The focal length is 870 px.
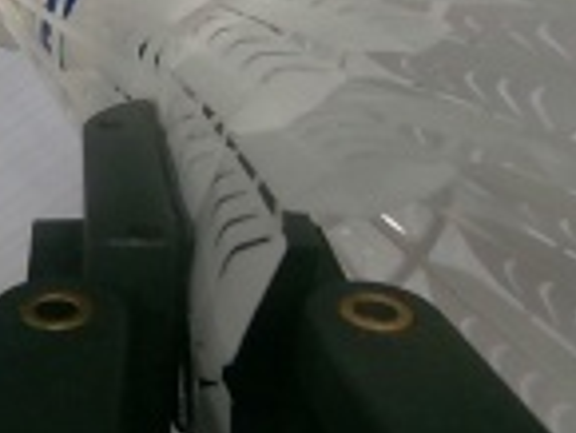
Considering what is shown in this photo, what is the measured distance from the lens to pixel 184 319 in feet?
0.278

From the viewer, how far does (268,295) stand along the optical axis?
0.080 metres

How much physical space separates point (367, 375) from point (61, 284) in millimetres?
27

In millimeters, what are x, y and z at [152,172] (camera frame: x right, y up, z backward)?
(-14, 5, -92)

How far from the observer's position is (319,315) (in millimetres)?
75

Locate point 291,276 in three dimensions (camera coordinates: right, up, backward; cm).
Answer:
(0.0, -0.5, -8.1)

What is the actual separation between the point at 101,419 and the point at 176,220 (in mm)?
30

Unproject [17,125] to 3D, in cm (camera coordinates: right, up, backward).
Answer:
(-8.2, 2.8, -25.4)

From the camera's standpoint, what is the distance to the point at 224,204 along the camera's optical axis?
3.53 inches

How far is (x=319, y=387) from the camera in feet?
0.235

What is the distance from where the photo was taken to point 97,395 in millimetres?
62

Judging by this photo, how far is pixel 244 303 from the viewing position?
8.1cm

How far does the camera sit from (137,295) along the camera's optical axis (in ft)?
0.263

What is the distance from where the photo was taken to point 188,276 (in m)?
0.086
